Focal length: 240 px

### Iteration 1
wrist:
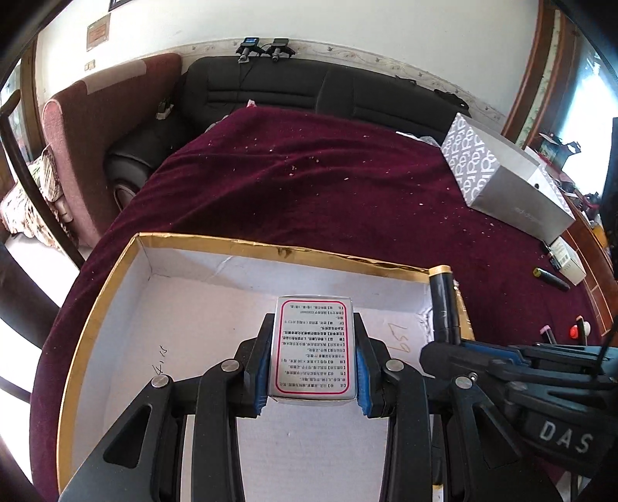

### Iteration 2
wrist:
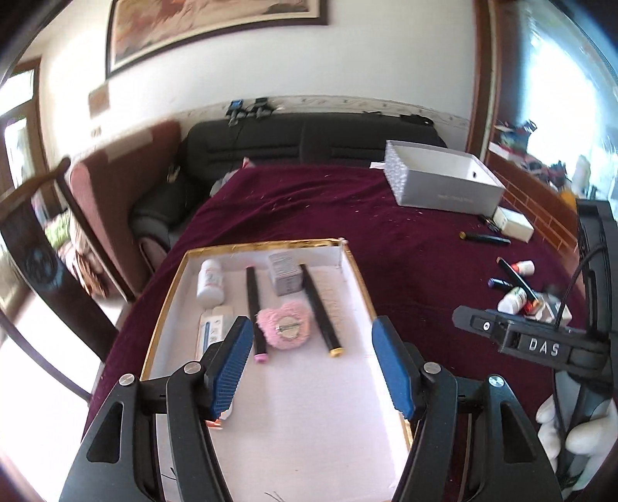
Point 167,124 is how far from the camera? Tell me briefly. Around 1243 millimetres.
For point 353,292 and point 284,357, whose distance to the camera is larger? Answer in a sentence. Point 353,292 is deeper.
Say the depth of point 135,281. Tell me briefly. Somewhere near 1134 millimetres.
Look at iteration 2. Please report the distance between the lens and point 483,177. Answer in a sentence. The camera is 502 millimetres from point 483,177.
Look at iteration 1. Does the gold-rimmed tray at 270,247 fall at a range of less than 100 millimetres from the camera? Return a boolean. false
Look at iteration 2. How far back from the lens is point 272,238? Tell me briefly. Estimated at 396 millimetres.
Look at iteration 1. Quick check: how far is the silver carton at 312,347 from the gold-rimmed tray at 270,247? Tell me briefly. Roughly 70 millimetres.
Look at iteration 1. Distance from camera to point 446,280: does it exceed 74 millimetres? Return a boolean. true
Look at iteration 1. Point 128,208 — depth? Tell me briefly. Estimated at 188 millimetres.
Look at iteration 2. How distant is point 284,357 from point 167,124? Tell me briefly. Around 1759 millimetres, point to point.
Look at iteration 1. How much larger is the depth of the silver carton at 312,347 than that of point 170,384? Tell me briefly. Just about 27 millimetres.
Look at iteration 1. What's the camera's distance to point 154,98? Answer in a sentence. Its depth is about 838 millimetres.
